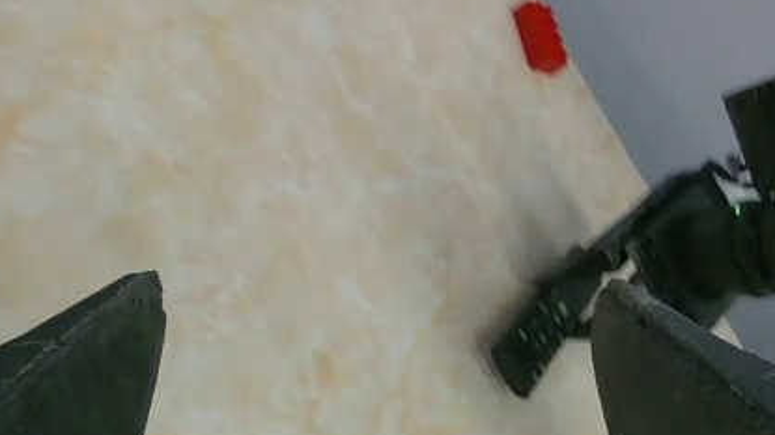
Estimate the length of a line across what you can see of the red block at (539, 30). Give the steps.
True span ≈ 6.9 cm
Endpoints: (530, 0), (552, 73)
Apparent span = √((552 - 530)² + (73 - 0)²) = 76 px
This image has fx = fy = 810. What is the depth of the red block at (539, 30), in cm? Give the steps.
Distance = focal length · true span / apparent span = 810 · 6.9 / 76 = 73.5 cm
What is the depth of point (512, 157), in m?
0.634
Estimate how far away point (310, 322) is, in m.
0.447
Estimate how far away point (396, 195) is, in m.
0.534
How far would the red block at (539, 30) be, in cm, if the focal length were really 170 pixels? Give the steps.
Distance = focal length · true span / apparent span = 170 · 6.9 / 76 = 15.4 cm
